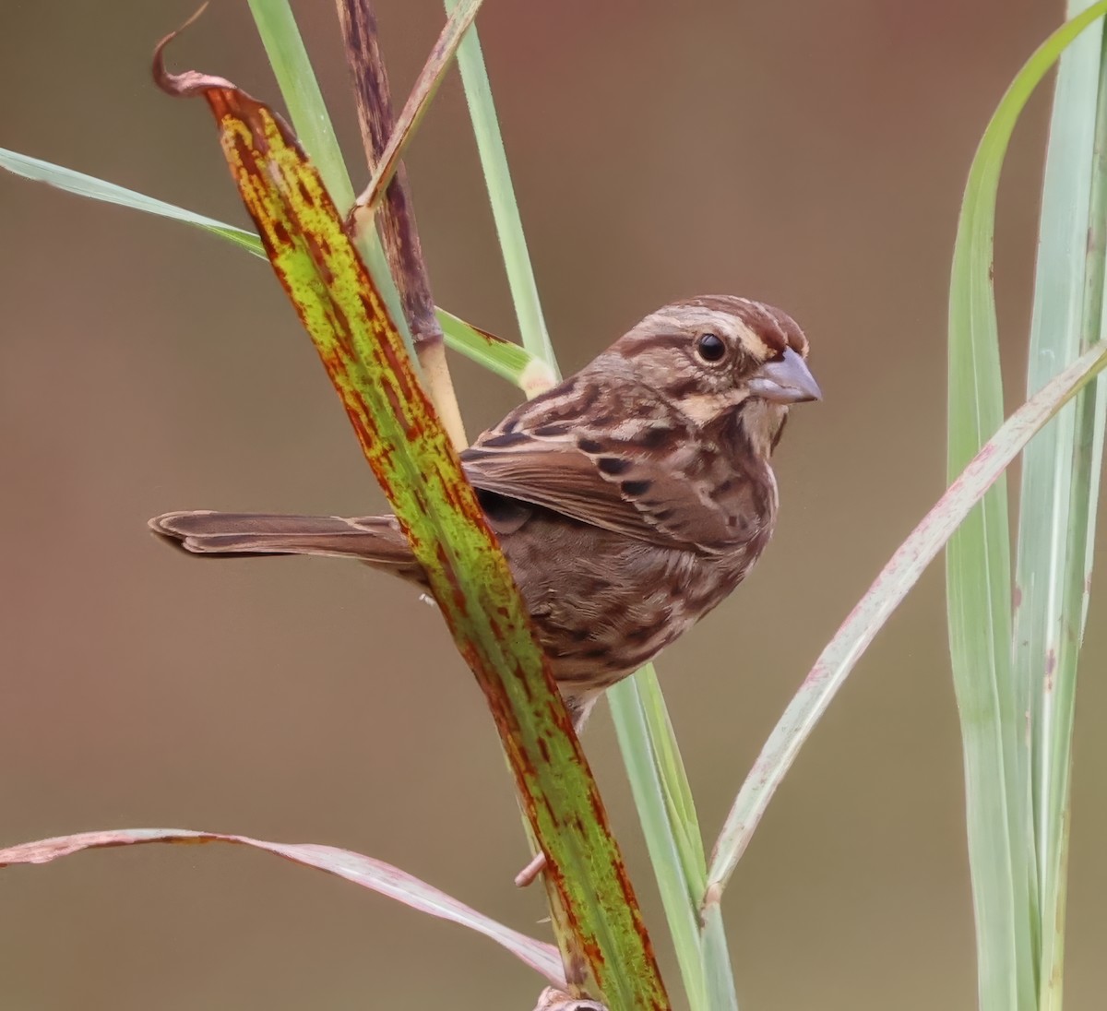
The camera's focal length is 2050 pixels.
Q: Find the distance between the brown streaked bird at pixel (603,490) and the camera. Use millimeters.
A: about 409 mm
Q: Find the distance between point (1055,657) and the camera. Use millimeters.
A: about 347 mm
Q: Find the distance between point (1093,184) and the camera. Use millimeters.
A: about 345 mm
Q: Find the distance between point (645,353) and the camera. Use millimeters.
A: about 442 mm
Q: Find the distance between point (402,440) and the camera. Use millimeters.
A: about 281 mm
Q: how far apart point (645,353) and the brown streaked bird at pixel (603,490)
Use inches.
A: about 1.8 in
